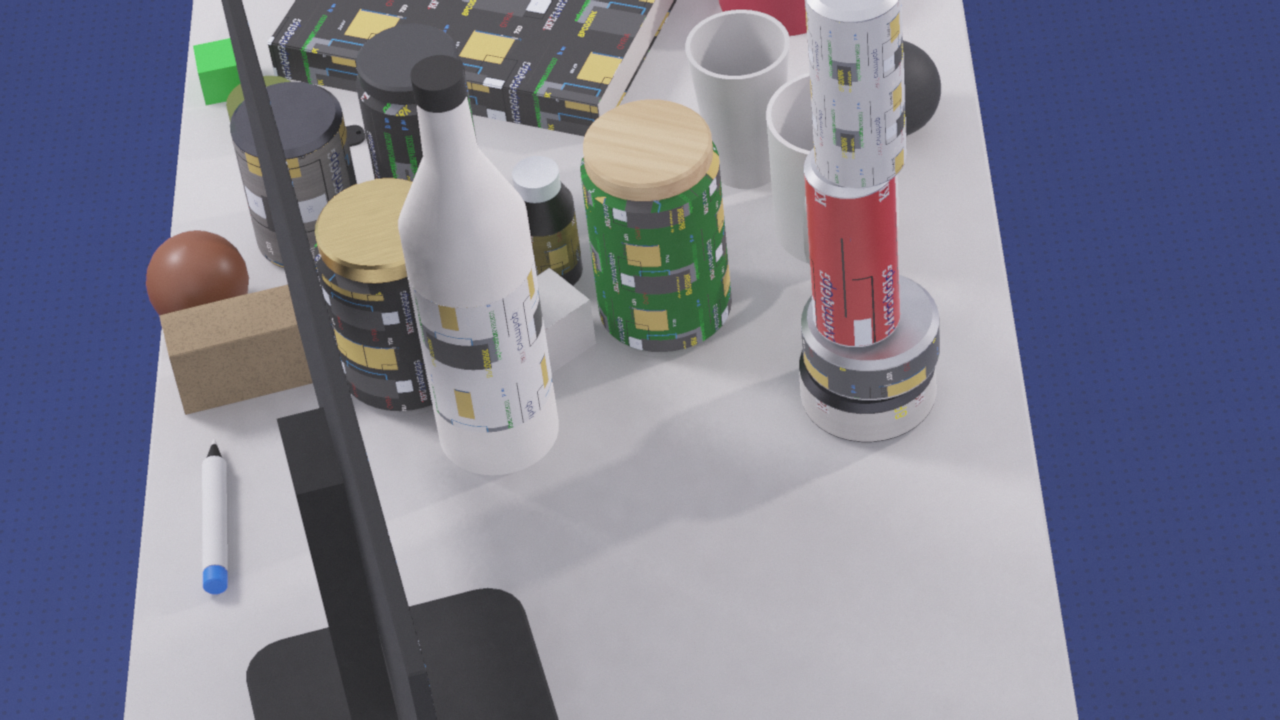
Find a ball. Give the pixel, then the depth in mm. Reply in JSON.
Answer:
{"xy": [195, 272], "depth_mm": 2029}

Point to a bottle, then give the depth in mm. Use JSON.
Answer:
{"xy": [549, 217], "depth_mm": 2027}

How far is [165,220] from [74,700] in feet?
2.084

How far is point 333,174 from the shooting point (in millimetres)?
2056

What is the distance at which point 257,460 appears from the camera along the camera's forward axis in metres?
1.994

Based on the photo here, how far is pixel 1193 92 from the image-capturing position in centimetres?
335.8

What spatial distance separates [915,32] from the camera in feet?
7.285

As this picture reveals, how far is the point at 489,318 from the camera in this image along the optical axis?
73.57 inches

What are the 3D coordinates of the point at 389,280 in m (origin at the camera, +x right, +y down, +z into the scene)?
(-0.153, -0.048, 1.924)

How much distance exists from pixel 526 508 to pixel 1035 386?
4.039 feet

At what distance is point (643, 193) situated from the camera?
6.311 ft

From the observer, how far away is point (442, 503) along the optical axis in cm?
195.6

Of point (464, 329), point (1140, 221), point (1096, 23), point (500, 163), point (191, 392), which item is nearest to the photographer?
point (464, 329)

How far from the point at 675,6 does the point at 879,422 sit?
0.449 m

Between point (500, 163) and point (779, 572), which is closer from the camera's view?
point (779, 572)

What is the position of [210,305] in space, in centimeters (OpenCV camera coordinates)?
(-27.4, -3.5, 201.4)

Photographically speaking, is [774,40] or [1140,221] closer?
[774,40]

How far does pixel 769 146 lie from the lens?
203.5cm

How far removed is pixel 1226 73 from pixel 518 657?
173.9 cm
